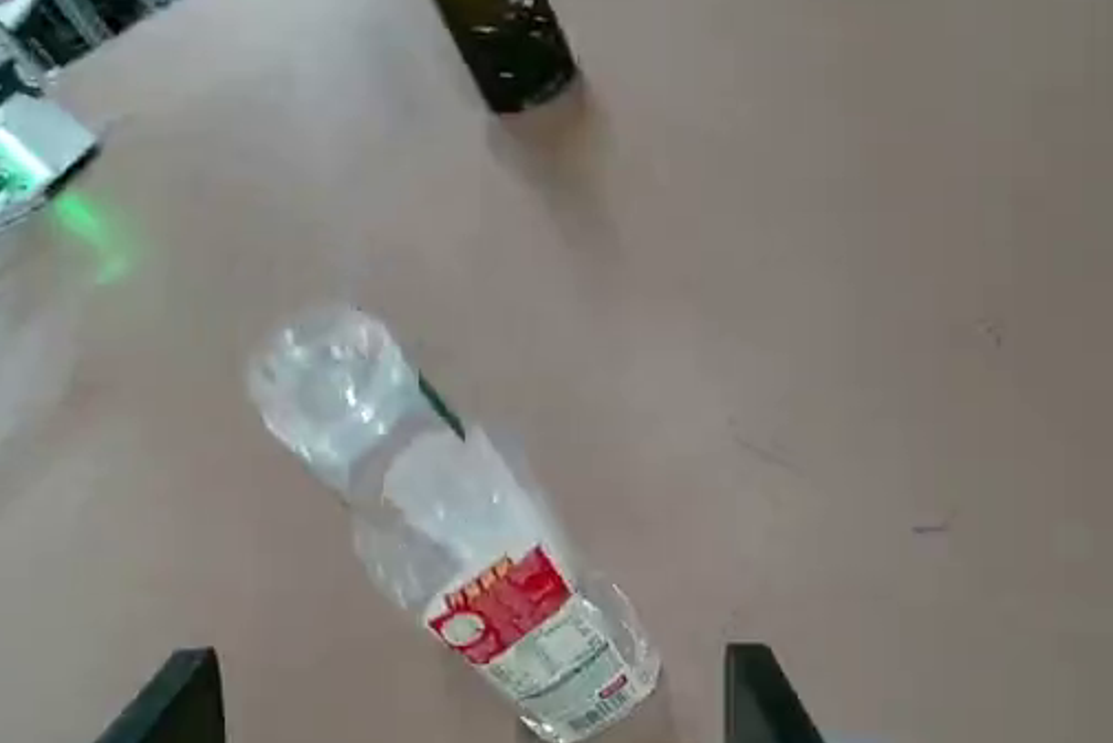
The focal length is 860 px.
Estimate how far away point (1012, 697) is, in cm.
28.1
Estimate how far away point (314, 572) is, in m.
0.450
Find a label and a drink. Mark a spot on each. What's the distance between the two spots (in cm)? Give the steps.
Label: pixel (516, 622), depth ~ 26.7 cm
Drink: pixel (459, 539), depth ~ 25.6 cm
Gap across the image ~ 3.3 cm
Depth gap = 26.7 - 25.6 = 1.1 cm
Distance = sqrt(gap across the image**2 + depth gap**2) = sqrt(3.3**2 + 1.1**2) = 3.5 cm
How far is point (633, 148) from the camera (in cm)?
60.8
